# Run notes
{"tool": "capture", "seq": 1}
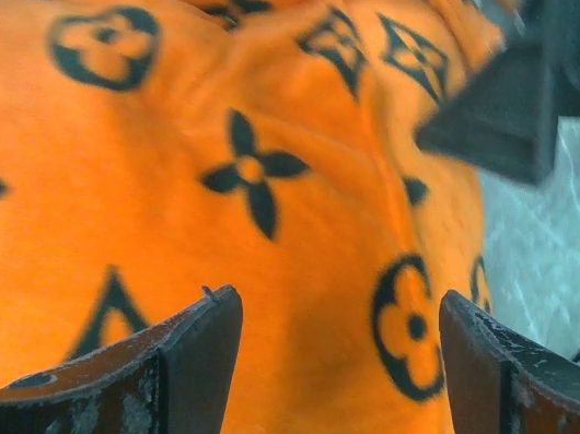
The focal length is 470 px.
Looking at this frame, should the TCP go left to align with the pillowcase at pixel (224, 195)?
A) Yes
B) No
A)

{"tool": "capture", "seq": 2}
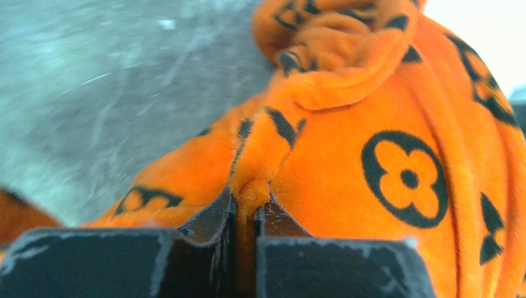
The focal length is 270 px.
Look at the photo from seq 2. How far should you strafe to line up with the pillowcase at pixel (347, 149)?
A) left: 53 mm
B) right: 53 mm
B)

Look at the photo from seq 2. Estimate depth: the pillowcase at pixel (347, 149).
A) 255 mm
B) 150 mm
B)

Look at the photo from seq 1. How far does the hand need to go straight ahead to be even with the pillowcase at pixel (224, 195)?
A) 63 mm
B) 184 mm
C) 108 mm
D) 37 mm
A)

